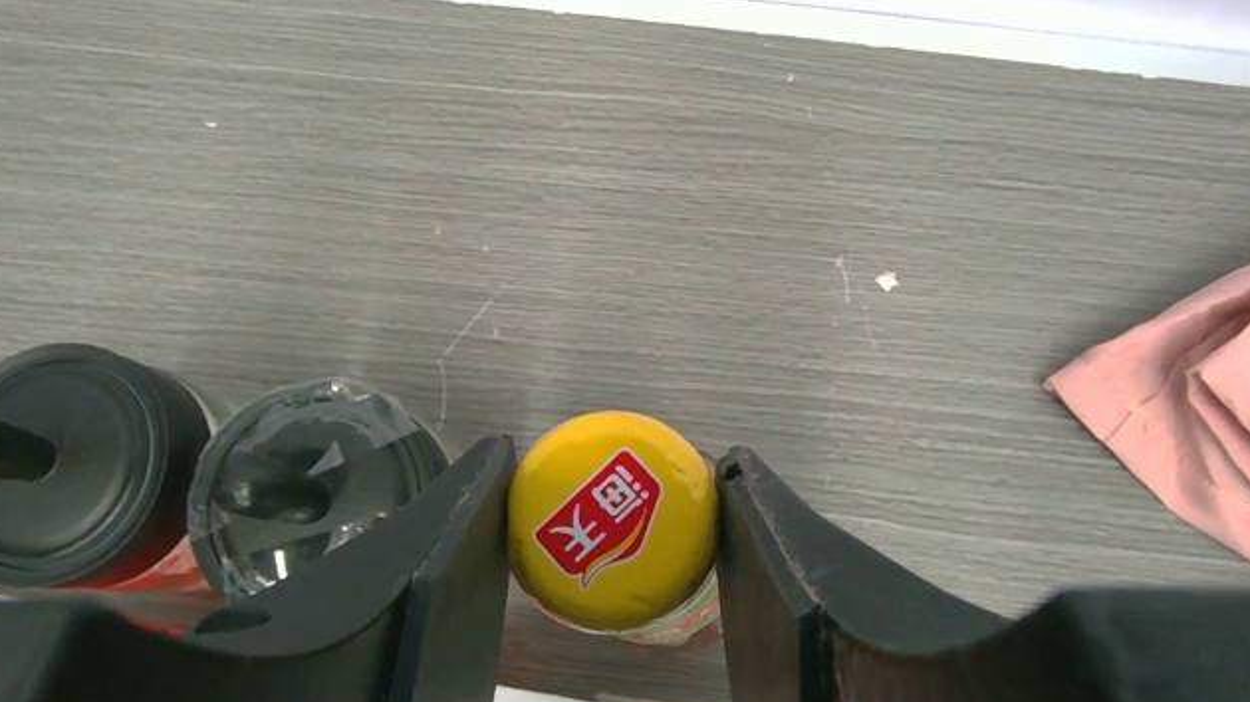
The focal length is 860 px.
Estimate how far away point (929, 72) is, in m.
0.36
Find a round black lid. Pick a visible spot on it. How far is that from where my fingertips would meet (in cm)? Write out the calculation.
Where the fingertips would meet: at (609, 459), depth: about 14.9 cm
Round black lid: at (56, 455), depth: about 21.0 cm
Ahead = object depth - fingertip depth = 21.0 - 14.9 = 6.1 cm
Right of the fingertips: about -13.7 cm
Down from the fingertips: about 0.7 cm
Total distance = sqrt(ahead^2 + right^2 + down^2) = sqrt(6.1^2 + (-13.7)^2 + 0.7^2) = 15.0 cm
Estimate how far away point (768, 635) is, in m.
0.09
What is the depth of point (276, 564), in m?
0.20
